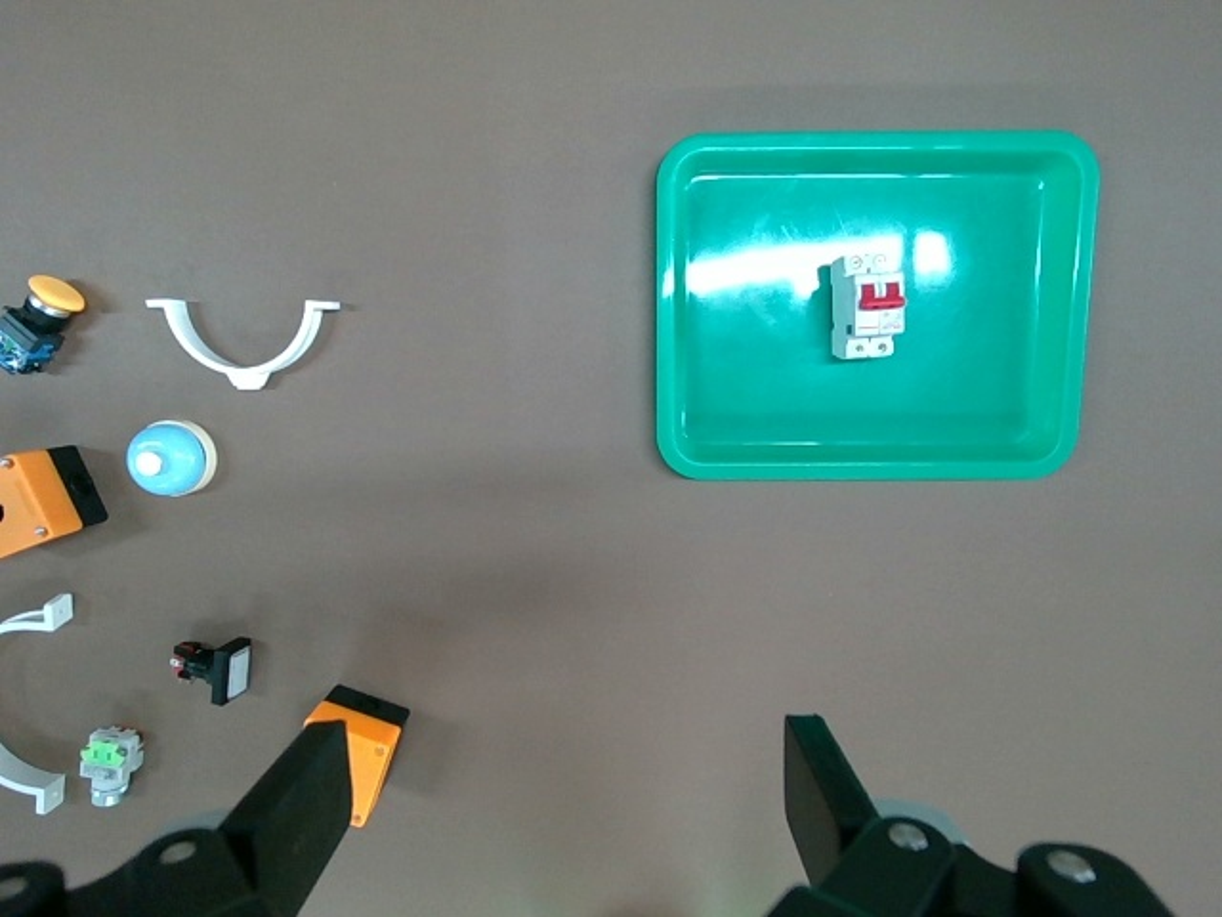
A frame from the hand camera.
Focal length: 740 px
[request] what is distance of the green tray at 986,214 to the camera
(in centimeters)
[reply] Looks like 58.1 cm.
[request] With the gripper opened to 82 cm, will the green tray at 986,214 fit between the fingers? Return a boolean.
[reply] true
